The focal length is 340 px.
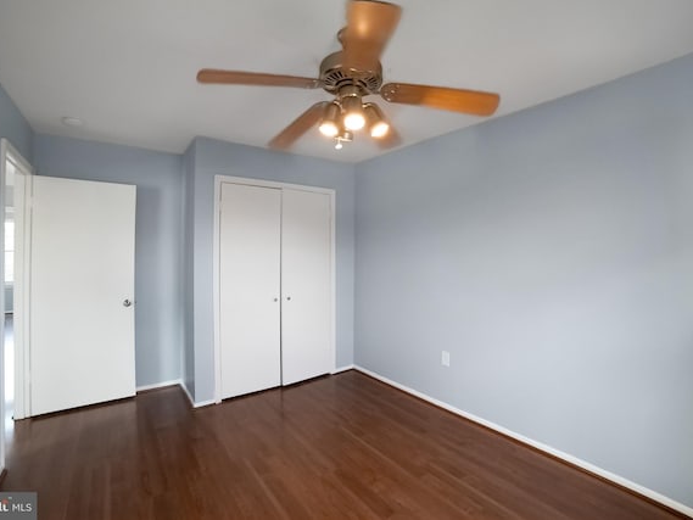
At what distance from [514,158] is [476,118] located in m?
0.42

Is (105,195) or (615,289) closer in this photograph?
(615,289)

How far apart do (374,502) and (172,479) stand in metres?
1.19

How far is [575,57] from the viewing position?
181 cm

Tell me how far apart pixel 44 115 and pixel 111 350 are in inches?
76.8

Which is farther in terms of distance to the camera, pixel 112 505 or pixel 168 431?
pixel 168 431

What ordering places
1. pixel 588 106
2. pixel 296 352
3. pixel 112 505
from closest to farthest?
pixel 112 505 < pixel 588 106 < pixel 296 352

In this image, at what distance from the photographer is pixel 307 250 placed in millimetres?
3643

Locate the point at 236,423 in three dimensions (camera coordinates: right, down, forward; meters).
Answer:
(-0.87, 1.29, 2.72)

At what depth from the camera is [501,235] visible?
8.44 ft

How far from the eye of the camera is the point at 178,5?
141cm

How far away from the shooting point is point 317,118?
1.69 meters

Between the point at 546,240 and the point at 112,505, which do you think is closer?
the point at 112,505

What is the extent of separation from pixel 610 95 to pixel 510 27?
0.94 meters

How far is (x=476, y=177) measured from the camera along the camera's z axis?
2.74 meters

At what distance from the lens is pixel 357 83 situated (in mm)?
1504

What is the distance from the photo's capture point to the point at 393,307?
3.48 m

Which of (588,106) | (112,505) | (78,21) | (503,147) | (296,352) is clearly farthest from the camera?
(296,352)

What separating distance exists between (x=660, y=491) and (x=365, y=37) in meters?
2.67

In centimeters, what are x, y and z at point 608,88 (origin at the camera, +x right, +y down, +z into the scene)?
(154, -101, 205)

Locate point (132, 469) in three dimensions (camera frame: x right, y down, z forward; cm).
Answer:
(-132, 129, 211)

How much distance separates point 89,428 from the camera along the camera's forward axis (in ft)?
8.54

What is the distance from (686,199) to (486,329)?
4.56 feet
